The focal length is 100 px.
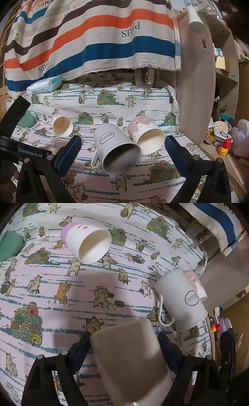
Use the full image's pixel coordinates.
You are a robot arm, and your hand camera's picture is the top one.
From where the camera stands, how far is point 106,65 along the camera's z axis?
1.170ft

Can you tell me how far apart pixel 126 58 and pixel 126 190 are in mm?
426

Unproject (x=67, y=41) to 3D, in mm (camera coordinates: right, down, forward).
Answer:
(-264, -285, 350)

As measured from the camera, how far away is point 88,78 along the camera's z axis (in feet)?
1.701

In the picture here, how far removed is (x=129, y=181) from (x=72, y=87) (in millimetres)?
462

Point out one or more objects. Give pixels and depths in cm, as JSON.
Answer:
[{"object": "white handled mug", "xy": [113, 146], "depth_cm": 15.5}, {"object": "wipes pack", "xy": [43, 85], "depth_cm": 35.1}, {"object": "wooden shelf panel", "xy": [196, 78], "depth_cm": 27.1}, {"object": "pink-topped cup", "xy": [148, 135], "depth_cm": 26.8}, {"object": "hanging striped cloth", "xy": [91, 37], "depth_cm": 31.0}]

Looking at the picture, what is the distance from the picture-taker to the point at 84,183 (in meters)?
0.136

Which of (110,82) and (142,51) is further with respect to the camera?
(110,82)

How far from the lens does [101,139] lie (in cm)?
19.2

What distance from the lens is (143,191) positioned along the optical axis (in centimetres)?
12.6

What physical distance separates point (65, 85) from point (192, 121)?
1.973ft

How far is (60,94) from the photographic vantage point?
14.54 inches

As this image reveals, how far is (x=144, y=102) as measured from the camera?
407 millimetres

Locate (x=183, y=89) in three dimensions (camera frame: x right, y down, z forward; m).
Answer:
(0.237, -0.053, 0.350)

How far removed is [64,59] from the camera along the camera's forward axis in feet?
1.258

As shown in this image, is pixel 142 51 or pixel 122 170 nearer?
pixel 122 170

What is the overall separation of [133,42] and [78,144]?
35.9 cm

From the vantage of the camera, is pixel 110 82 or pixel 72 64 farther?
pixel 110 82
